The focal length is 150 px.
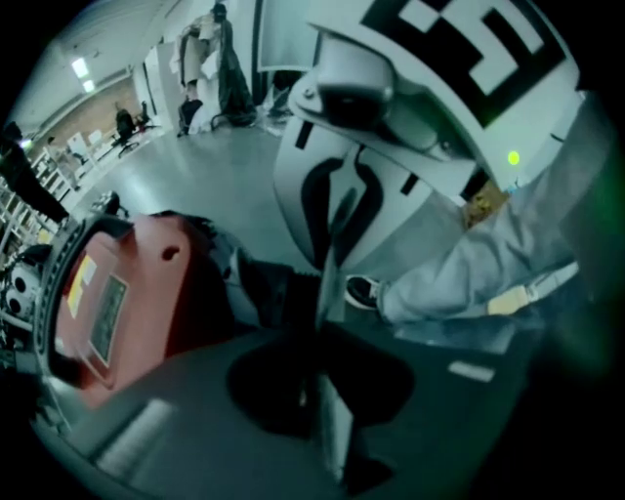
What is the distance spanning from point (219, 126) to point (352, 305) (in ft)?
6.61

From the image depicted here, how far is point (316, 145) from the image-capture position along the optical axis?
0.255 feet

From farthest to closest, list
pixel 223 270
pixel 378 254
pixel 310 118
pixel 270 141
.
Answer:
pixel 270 141 > pixel 378 254 > pixel 223 270 > pixel 310 118

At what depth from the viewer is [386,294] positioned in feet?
1.27

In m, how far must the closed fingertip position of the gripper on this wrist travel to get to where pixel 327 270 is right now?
0.04

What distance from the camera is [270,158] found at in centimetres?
90.7

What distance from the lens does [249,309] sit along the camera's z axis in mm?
92

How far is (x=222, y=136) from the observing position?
1.08 meters

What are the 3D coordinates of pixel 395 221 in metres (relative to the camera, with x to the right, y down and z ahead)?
(0.058, -0.020, 0.095)

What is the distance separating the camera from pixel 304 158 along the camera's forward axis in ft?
0.28

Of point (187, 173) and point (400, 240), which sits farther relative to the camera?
point (187, 173)

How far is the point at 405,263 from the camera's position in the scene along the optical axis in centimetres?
59.1

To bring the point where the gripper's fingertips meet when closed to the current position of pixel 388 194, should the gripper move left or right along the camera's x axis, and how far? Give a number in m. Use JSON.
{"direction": "right", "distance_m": 0.040}

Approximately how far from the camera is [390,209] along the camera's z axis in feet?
0.30

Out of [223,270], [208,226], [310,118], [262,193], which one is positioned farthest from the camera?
[262,193]

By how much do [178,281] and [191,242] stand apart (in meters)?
0.03

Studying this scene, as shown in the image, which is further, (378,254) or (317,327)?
(378,254)

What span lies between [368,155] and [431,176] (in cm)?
4.1

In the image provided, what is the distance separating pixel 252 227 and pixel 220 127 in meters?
1.52

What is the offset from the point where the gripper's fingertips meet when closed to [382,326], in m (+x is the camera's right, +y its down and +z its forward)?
(0.209, 0.189, 0.298)

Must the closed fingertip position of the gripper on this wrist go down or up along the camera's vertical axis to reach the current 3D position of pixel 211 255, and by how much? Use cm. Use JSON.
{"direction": "up", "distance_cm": 4.9}

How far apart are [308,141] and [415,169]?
66 millimetres

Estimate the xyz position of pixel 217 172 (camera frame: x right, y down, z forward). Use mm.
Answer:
(-636, -515, 816)

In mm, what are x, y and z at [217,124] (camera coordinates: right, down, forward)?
(-1032, -1352, 1138)

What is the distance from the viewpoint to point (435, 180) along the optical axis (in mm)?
70

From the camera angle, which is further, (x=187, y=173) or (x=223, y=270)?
(x=187, y=173)
